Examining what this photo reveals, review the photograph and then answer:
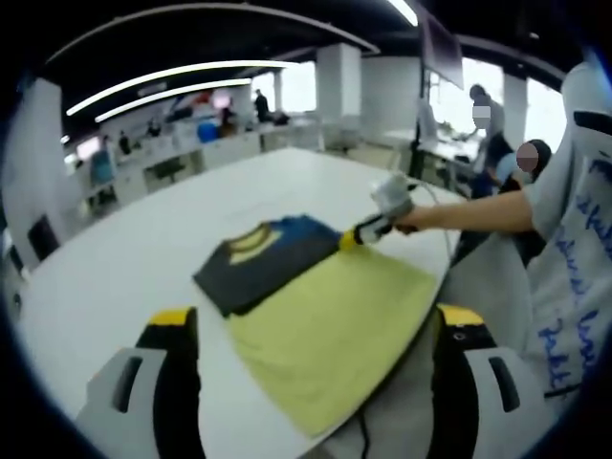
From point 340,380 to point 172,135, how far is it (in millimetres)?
2622

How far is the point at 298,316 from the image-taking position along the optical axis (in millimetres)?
320

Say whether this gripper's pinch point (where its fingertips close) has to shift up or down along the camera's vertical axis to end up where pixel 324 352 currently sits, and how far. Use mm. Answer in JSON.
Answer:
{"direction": "down", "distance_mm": 142}

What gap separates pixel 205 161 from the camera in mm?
2089

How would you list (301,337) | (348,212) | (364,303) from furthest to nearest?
(348,212)
(364,303)
(301,337)

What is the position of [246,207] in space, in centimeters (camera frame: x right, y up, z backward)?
(-22.6, 5.7, -65.6)

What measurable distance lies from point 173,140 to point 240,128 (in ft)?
3.024

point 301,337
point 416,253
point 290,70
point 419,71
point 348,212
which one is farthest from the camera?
point 290,70

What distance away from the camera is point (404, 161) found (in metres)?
2.252

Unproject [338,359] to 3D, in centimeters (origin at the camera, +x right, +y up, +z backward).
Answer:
(3.6, -19.9, -25.1)

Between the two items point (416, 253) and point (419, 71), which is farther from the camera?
point (419, 71)

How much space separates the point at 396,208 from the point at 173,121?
20.551 ft

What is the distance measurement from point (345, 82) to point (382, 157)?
1886mm

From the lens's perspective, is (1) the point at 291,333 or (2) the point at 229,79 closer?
(1) the point at 291,333

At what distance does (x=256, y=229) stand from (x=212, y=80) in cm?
623.2

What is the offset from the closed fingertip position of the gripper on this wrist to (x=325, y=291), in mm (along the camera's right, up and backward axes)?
(25, -75, -241)

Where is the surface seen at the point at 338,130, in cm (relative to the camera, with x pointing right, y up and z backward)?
(46.1, 176.5, -355.3)

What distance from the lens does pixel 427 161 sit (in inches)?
90.75

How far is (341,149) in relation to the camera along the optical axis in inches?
147.73

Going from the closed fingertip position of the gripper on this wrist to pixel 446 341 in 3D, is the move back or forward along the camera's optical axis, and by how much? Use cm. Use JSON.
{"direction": "back", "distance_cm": 5.4}

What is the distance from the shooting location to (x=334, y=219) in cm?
58.1

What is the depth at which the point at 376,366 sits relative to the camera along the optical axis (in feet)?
0.770

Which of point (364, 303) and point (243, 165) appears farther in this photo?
point (243, 165)

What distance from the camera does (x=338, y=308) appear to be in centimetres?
33.1

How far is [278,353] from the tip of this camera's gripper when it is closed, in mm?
203

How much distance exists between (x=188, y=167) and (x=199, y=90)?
342.5 centimetres

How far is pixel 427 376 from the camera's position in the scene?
0.698 feet
